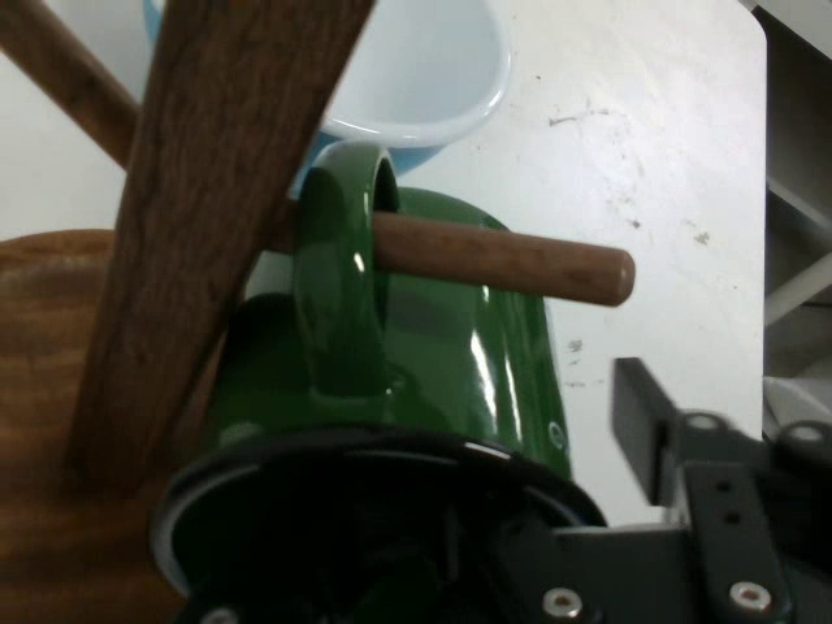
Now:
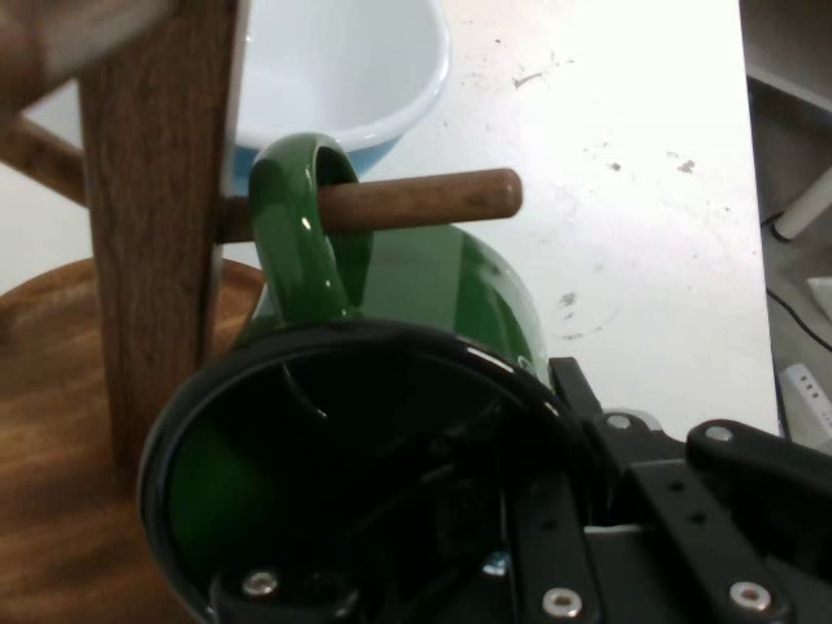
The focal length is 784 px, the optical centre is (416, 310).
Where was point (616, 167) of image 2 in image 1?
[636, 224]
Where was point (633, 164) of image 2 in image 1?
[652, 225]
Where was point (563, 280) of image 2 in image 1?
[573, 324]
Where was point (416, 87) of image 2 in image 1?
[471, 99]
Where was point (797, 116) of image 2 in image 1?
[774, 218]
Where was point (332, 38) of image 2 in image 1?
[385, 35]
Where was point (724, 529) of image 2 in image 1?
on the gripper
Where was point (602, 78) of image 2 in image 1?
[633, 136]
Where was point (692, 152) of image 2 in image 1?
[708, 225]
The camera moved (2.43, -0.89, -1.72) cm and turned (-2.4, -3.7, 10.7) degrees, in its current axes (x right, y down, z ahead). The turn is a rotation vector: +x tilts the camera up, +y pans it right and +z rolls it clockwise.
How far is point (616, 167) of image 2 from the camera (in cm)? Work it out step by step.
Match in image 1: (636, 224)
Lens distortion: small
With the camera's turn undone = (636, 224) rotated by (2.4, 3.7, -10.7) degrees = (669, 143)
Parallax in x = 669 - 616 = 53 px
Pixels from centre = 669 - 416 = 253 px
Depth = (focal length * move right - pixels from centre * move ahead) / parallax = (784 * 2.43 - 253 * (-1.72)) / 53 = (1905.12 - (-435.16)) / 53 = 2340.28 / 53 = 44.2 cm
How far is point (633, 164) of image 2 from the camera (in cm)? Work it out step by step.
Match in image 1: (652, 225)
Lens distortion: small
With the camera's turn undone = (652, 225) rotated by (2.4, 3.7, -10.7) degrees = (686, 141)
Parallax in x = 686 - 633 = 53 px
Pixels from centre = 686 - 416 = 270 px
Depth = (focal length * move right - pixels from centre * move ahead) / parallax = (784 * 2.43 - 270 * (-1.72)) / 53 = (1905.12 - (-464.4)) / 53 = 2369.52 / 53 = 44.7 cm
